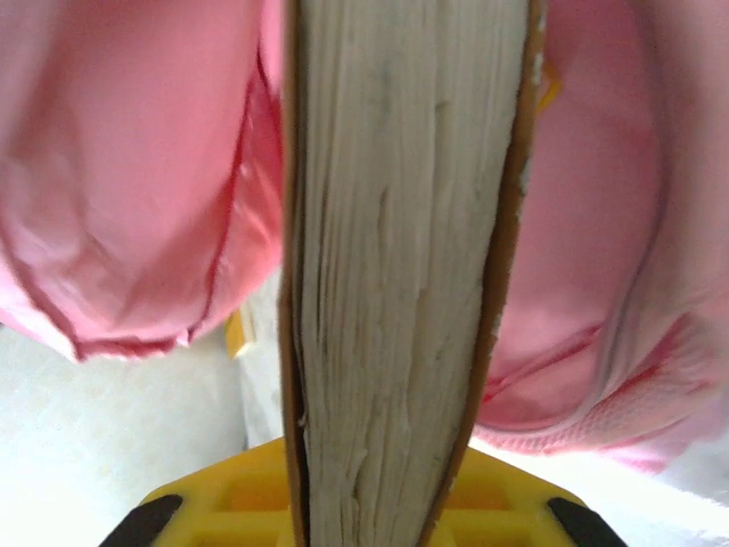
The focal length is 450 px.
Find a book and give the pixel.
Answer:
(393, 228)

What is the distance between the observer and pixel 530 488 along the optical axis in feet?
0.216

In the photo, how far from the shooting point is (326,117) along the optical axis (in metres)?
0.053

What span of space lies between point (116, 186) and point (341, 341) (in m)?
0.200

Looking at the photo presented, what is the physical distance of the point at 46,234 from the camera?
0.181 m

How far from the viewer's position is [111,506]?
74.2 centimetres

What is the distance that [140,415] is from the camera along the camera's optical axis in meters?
0.779

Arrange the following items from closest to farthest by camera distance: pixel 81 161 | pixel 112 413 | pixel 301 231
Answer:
pixel 301 231 < pixel 81 161 < pixel 112 413

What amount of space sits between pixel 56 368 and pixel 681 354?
839 millimetres

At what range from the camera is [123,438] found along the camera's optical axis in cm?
76.2

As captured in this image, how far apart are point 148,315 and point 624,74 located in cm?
25.0

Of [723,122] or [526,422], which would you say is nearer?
[723,122]

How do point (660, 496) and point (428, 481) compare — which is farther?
point (660, 496)

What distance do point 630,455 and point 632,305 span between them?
0.080 meters

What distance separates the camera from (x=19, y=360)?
69.7 centimetres

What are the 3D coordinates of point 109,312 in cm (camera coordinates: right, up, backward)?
(-11.9, -1.7, -20.9)

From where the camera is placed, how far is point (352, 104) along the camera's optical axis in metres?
0.052

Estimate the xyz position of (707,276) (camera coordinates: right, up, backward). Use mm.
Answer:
(130, 0, -168)
